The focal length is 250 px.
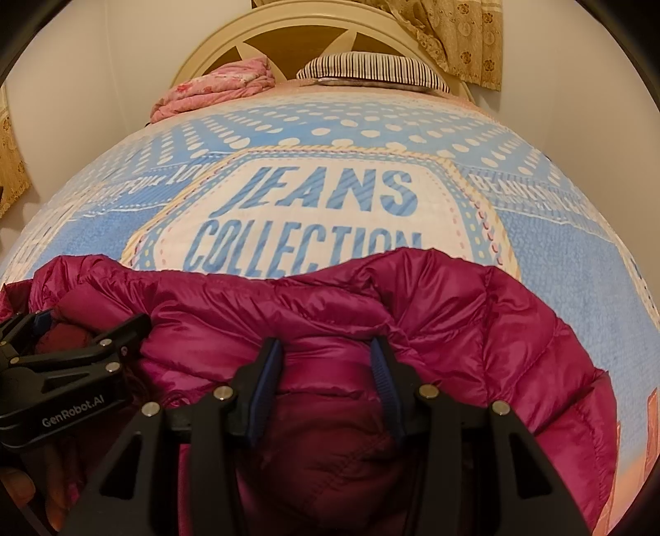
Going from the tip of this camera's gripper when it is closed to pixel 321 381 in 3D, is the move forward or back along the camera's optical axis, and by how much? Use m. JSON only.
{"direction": "back", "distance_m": 0.030}

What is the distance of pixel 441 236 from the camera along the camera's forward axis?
170 mm

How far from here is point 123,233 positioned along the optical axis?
198 mm

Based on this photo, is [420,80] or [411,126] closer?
[411,126]

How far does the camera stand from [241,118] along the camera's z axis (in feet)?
1.524

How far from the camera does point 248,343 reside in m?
0.118

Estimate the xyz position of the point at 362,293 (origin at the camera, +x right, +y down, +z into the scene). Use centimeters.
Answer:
(1.9, 0.6, 12.0)

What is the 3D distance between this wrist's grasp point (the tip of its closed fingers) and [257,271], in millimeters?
66

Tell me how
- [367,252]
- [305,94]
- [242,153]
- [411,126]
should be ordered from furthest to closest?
[305,94], [411,126], [242,153], [367,252]

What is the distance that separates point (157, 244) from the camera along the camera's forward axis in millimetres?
178

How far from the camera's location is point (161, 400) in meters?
0.097

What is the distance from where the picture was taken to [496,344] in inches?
3.63

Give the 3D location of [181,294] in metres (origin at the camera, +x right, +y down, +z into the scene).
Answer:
(-0.077, 0.007, 0.123)

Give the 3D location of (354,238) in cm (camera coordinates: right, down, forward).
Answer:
(2.2, -2.9, 17.2)

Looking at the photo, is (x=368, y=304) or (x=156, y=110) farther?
(x=156, y=110)

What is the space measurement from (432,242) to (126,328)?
20.3 cm

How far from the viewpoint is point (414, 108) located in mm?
493

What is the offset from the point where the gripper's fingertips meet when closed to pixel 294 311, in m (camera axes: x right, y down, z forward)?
(-0.014, -0.022, -0.012)

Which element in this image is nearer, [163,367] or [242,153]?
[163,367]

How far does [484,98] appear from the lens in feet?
3.053

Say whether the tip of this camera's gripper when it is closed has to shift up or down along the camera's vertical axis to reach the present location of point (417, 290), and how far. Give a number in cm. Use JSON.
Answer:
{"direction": "up", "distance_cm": 3.2}

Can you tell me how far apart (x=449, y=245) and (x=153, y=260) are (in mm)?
225

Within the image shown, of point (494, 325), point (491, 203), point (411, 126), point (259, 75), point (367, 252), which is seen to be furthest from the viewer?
point (259, 75)

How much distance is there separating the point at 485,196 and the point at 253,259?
9.23 inches

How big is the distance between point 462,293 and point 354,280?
5.5 centimetres

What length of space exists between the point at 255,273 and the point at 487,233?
0.595 ft

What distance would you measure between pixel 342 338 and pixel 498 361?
74 mm
